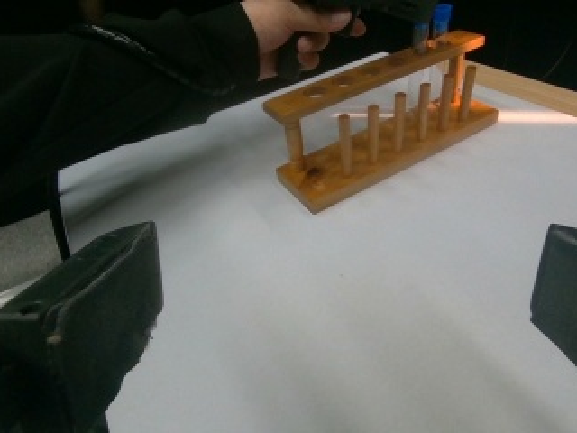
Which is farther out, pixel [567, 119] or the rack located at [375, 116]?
pixel [567, 119]
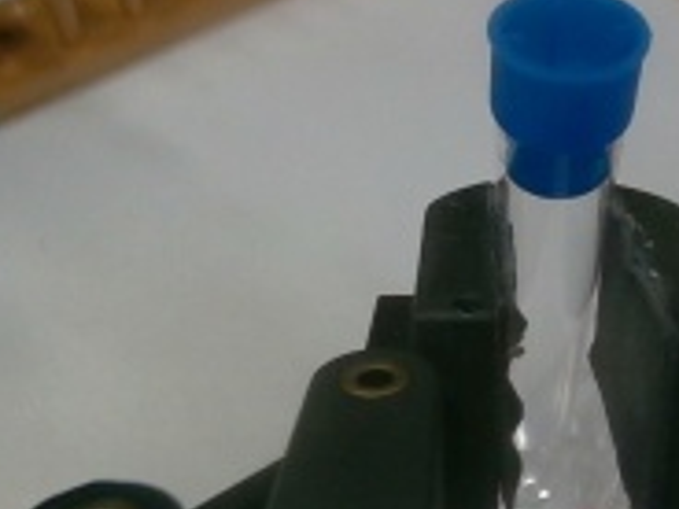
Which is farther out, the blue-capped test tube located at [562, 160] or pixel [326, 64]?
pixel [326, 64]
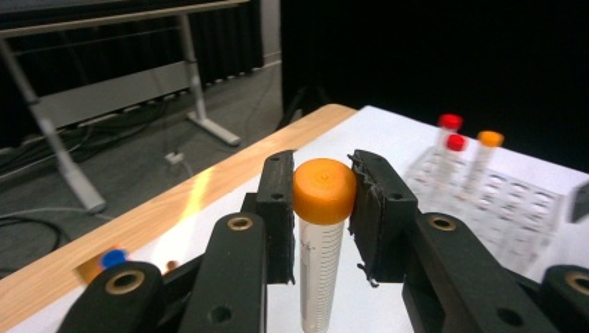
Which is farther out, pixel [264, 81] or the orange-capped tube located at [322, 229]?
pixel [264, 81]
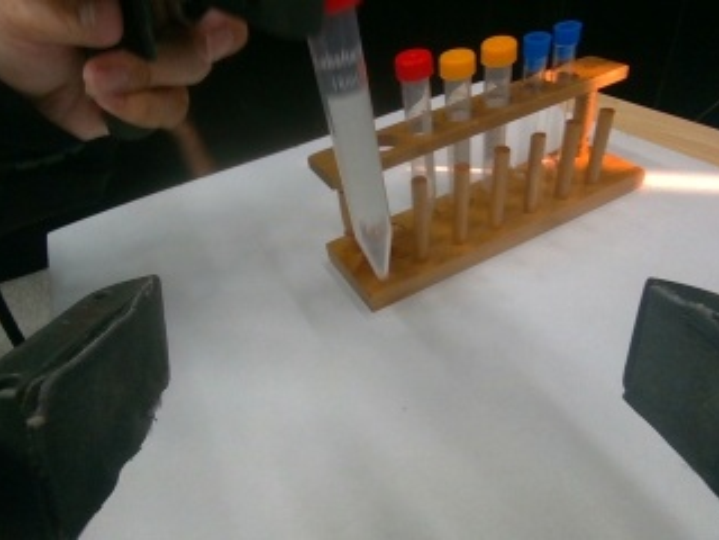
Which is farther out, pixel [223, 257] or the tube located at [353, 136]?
pixel [223, 257]
